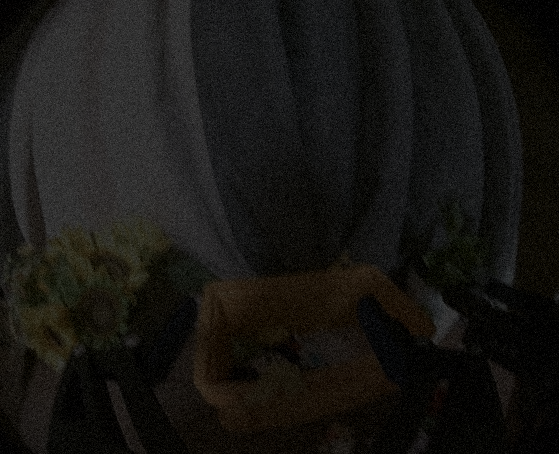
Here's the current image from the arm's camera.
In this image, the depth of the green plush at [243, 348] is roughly two hundred ninety-four millimetres.
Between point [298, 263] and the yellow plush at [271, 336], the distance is one hundred thirty-four millimetres.
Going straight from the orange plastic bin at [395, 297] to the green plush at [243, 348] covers two hundred forty-four millimetres.
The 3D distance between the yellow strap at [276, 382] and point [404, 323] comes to two hundred millimetres.
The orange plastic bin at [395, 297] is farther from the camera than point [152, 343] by two hundred fifteen millimetres.
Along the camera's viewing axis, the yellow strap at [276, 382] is one hundred sixty millimetres out.
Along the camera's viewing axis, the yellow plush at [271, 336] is three hundred twelve millimetres out.
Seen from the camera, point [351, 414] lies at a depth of two hundred twenty-one millimetres.
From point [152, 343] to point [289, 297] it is two hundred eighty-four millimetres.
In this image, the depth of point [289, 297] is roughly three hundred thirty-six millimetres.
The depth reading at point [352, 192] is three hundred seventy-two millimetres.
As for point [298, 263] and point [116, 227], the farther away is point [298, 263].
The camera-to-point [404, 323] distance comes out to two hundred forty-six millimetres.
